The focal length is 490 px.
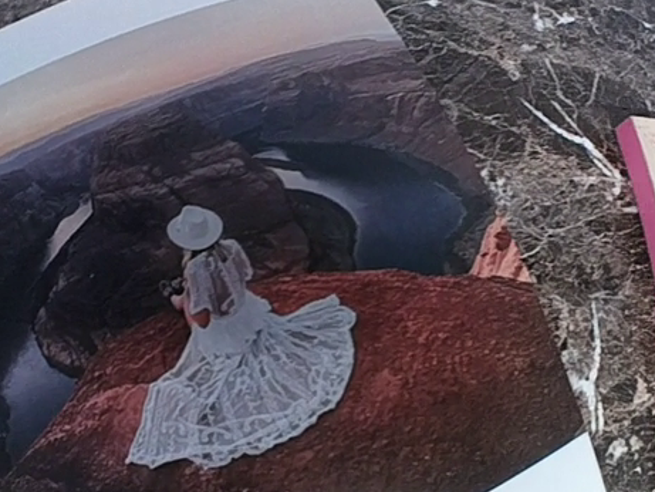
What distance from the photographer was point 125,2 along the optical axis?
0.842 ft

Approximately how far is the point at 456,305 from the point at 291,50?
0.161 meters

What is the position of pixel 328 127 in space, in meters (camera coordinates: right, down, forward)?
(0.001, -0.060, 0.244)

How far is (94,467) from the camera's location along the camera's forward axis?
0.184m

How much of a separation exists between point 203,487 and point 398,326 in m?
0.113

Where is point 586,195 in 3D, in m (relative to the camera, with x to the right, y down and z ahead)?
(0.151, -0.031, 0.257)

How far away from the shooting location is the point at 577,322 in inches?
9.29

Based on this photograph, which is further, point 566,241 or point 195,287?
point 566,241

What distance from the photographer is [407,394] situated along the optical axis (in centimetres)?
21.0

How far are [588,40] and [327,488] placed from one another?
13.04 inches

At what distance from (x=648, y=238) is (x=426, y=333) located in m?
0.157

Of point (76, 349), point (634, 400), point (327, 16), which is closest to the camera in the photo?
point (76, 349)

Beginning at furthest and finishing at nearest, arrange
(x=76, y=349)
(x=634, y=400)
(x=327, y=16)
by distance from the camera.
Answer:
(x=327, y=16), (x=634, y=400), (x=76, y=349)

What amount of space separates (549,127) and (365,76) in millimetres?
113

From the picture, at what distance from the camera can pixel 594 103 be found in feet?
0.916

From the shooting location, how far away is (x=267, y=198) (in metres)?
0.229

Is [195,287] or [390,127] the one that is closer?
[195,287]

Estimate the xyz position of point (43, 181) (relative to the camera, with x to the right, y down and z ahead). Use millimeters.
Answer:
(-144, -35, 219)

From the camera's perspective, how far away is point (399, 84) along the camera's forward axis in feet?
0.846

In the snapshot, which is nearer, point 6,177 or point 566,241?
point 6,177

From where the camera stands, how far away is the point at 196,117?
0.238m

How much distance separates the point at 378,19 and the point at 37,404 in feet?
0.912

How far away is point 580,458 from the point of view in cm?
21.1
